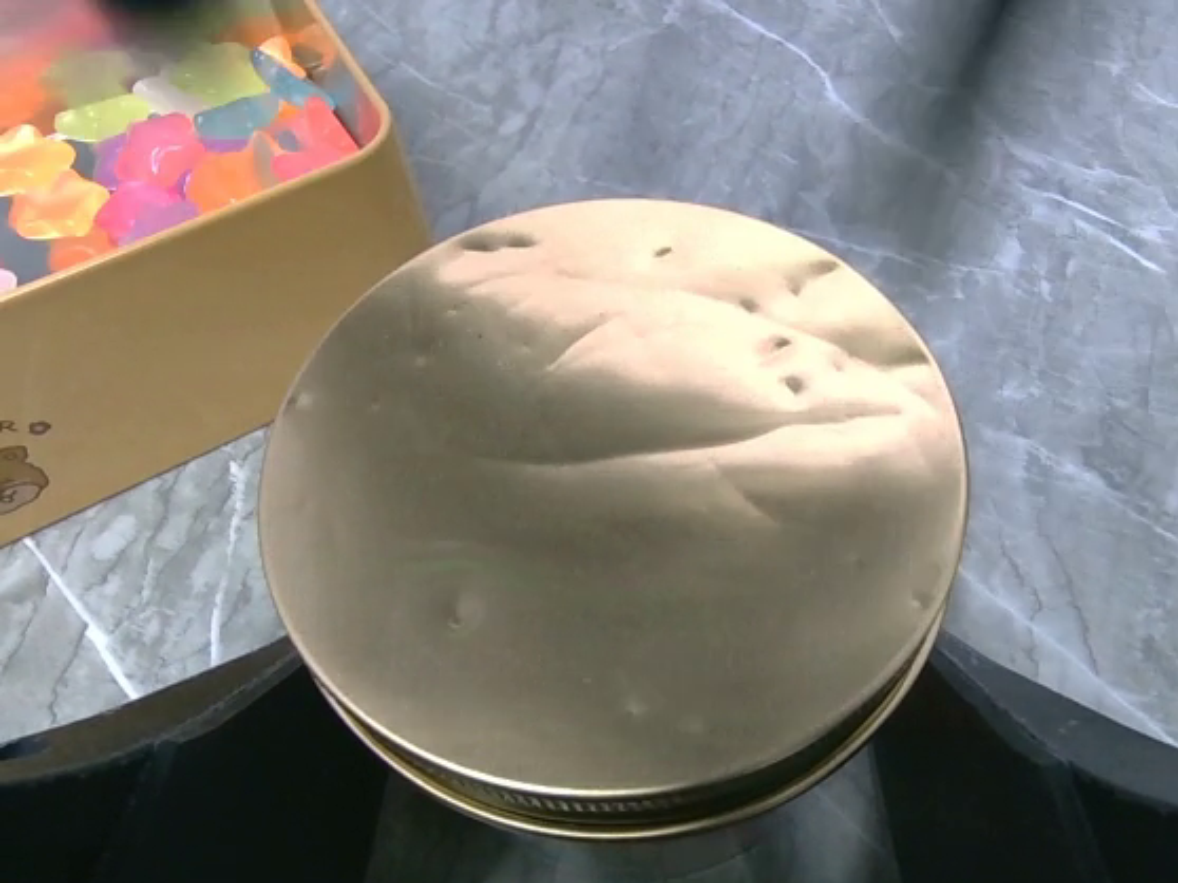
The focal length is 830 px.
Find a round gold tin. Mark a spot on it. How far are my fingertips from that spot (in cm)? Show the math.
Where the fingertips would meet: pixel (639, 610), depth ≈ 14.9 cm
Round gold tin: pixel (613, 512), depth ≈ 8.9 cm
Forward = object depth - fingertip depth = 8.9 - 14.9 = -6.0 cm
Right of the fingertips ≈ 0.0 cm
Down from the fingertips ≈ -1.8 cm
Total distance = √(forward² + right² + down²) = √((-6.0)² + 0.0² + (-1.8)²) = 6.3 cm
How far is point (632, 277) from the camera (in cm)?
10.6
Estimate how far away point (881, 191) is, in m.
0.210
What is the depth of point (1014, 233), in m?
0.203
